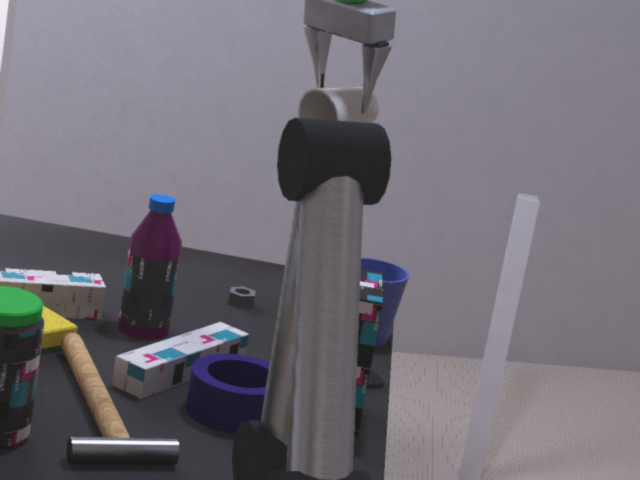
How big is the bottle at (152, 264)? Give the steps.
True size ≈ 17.3 cm
Edge pixels: (142, 338), (162, 195)
Size in pixels = √((162 − 142)² + (338 − 195)²) = 144 px
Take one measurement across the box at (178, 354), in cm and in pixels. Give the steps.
True size ≈ 5.4 cm
Edge pixels: (173, 338), (187, 381)
Size in pixels = √((187 − 173)² + (381 − 338)²) = 45 px
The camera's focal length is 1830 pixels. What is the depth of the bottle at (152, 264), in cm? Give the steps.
Distance from the camera = focal length × true size ÷ size in pixels = 1830 × 17.3 ÷ 144 = 219.9 cm
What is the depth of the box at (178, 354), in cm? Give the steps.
Distance from the camera = focal length × true size ÷ size in pixels = 1830 × 5.4 ÷ 45 = 219.6 cm
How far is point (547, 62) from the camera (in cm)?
469.8
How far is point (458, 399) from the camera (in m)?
4.648
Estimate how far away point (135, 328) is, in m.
2.172
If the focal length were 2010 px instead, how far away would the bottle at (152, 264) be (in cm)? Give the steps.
Distance from the camera = focal length × true size ÷ size in pixels = 2010 × 17.3 ÷ 144 = 241.5 cm
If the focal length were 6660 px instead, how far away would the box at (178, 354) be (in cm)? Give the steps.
Distance from the camera = focal length × true size ÷ size in pixels = 6660 × 5.4 ÷ 45 = 799.2 cm
